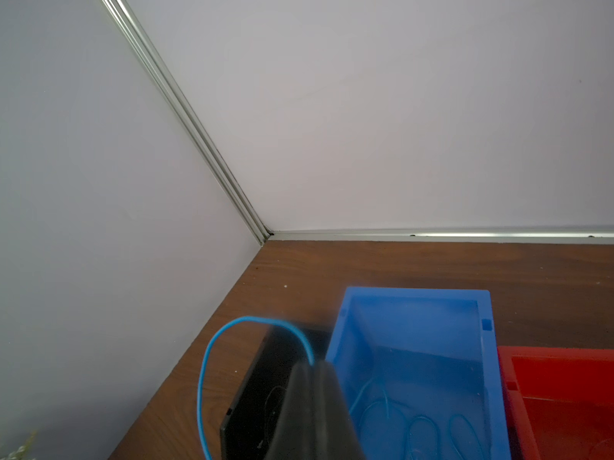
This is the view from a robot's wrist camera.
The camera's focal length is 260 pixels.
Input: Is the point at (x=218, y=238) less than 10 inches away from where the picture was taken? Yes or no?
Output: No
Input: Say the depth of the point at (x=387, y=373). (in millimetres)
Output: 350 millimetres
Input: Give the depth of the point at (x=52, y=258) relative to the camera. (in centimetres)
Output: 41.0 centimetres
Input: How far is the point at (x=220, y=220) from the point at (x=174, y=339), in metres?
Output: 0.277 metres
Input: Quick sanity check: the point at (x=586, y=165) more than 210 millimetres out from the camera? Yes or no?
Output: Yes
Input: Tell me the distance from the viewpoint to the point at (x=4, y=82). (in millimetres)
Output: 368 millimetres
